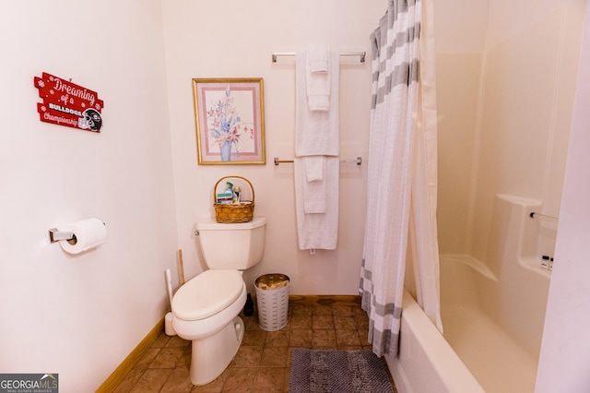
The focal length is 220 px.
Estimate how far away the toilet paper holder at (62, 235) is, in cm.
87.8
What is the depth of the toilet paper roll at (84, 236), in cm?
90.8
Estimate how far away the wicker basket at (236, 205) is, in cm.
155.3
